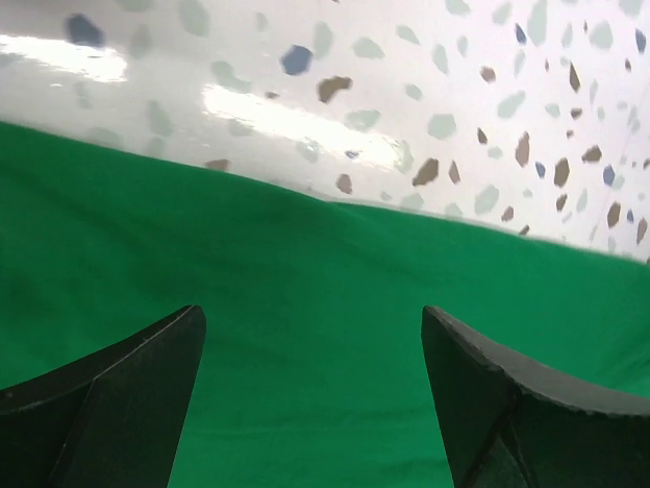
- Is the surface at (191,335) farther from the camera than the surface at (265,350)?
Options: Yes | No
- No
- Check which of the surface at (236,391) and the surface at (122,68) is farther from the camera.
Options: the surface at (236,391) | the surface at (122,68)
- the surface at (236,391)
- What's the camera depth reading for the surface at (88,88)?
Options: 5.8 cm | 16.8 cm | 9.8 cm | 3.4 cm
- 16.8 cm
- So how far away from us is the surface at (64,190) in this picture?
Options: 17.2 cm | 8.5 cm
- 17.2 cm
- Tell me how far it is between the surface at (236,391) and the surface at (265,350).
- 2.6 cm
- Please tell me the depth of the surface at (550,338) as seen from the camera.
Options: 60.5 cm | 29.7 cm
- 29.7 cm
